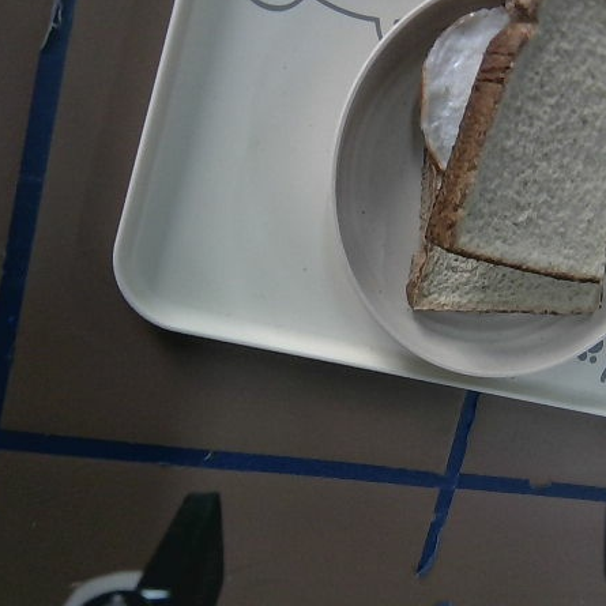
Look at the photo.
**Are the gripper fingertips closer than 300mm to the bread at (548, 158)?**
yep

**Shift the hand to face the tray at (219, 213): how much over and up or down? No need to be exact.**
left 79mm; up 74mm

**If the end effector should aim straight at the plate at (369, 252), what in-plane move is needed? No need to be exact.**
left 8mm; up 54mm

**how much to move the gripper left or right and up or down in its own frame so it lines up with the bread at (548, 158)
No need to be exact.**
right 72mm; up 98mm

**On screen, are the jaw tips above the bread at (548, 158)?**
nope

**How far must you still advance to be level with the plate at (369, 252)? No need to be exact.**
169mm

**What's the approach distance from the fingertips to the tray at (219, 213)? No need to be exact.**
143mm

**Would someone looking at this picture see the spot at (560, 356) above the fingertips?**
yep

